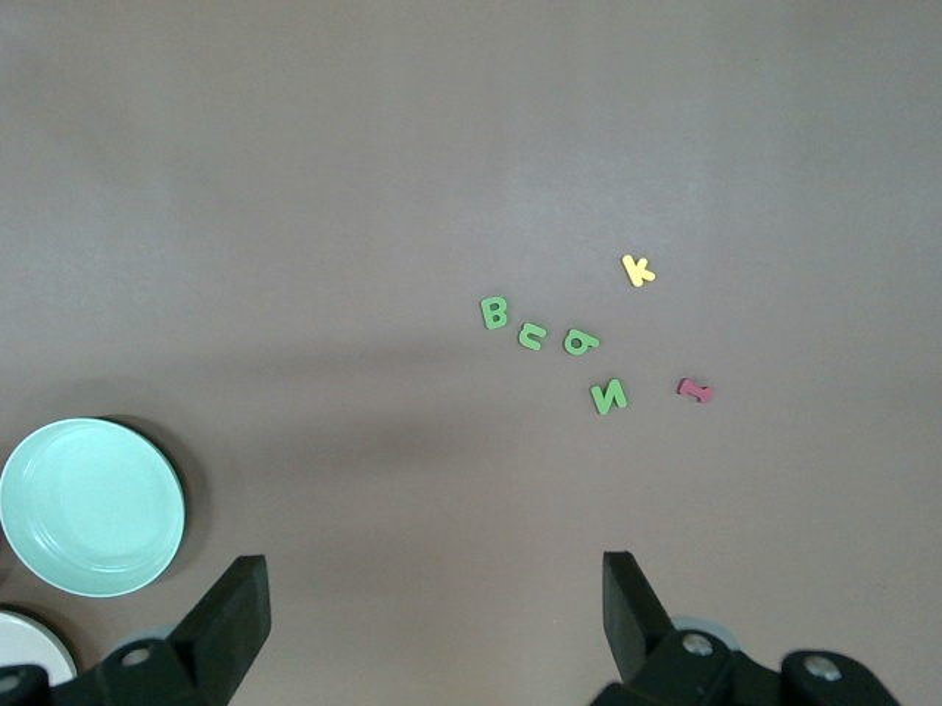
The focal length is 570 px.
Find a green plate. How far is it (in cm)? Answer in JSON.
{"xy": [93, 514], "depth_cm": 61.8}
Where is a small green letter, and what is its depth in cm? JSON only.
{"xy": [613, 393], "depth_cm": 58.5}
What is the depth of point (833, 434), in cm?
58.7
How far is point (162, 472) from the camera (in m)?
0.606
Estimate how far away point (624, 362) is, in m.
0.584
